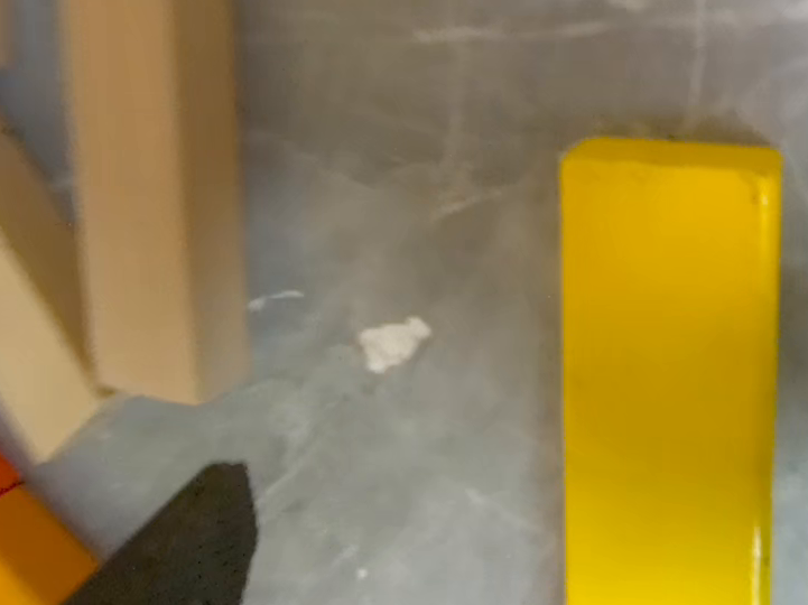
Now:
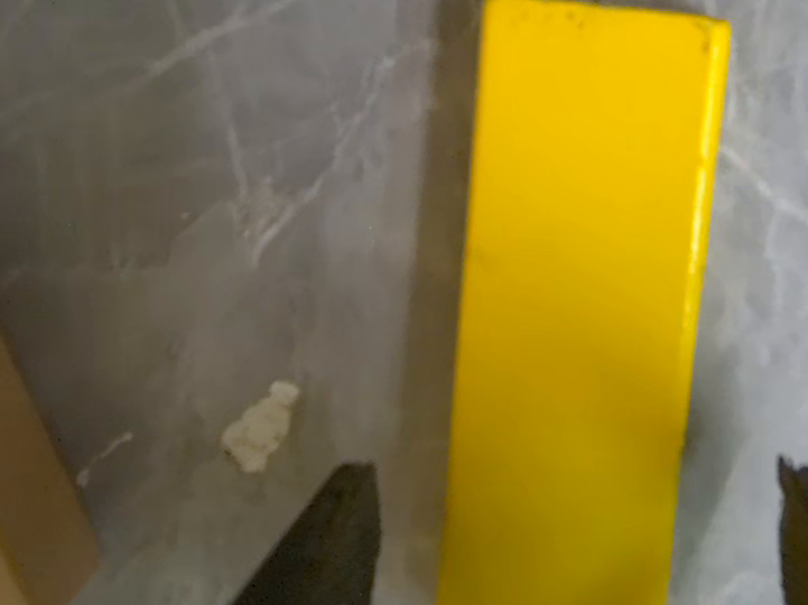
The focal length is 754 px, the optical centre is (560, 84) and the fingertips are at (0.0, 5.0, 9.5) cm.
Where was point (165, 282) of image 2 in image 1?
[364, 199]
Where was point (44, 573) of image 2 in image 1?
[212, 361]
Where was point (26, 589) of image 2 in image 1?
[197, 367]
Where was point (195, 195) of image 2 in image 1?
[411, 148]
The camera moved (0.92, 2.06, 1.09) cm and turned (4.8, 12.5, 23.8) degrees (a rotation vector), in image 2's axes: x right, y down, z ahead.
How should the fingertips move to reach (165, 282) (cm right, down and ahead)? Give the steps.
Same point in image 1: (364, 199)
Lens distortion: small
Without the rotation = (364, 199) rotated by (-4.8, -12.5, -23.8) degrees = (259, 388)
Disparity in y = 388 − 282 = 106 px
Pixels from centre = 388 − 84 = 304 px
Depth = (focal length × move down − pixels from centre × move ahead) / disparity = (754 × 2.06 − 304 × 1.09) / 106 = (1553.24 − 331.36) / 106 = 1221.88 / 106 = 11.5 cm
Right of the camera ≈ -6.1 cm
Down from the camera ≈ 2.8 cm
From the fingertips = (right, down, depth) − fingertips = (-6.1, 2.8, 11.5) − (0.0, 5.0, 9.5) = (-6.1, -2.2, 2.0) cm
Between the fingers? no
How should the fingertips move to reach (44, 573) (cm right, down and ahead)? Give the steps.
Same point in image 1: (212, 361)
Lens distortion: small
Without the rotation = (212, 361) rotated by (-4.8, -12.5, -23.8) degrees = (159, 649)
Disparity in x = 159 − 44 = 115 px
Pixels from centre = 159 − 560 = -401 px
Depth = (focal length × move right − pixels from centre × move ahead) / disparity = (754 × 0.92 − (-401) × 1.09) / 115 = (693.68 − (-437.09)) / 115 = 1130.77 / 115 = 9.8 cm
Right of the camera ≈ -6.8 cm
Down from the camera ≈ 6.0 cm
From the fingertips = (right, down, depth) − fingertips = (-6.8, 6.0, 9.8) − (0.0, 5.0, 9.5) = (-6.8, 1.0, 0.3) cm
Between the fingers? no
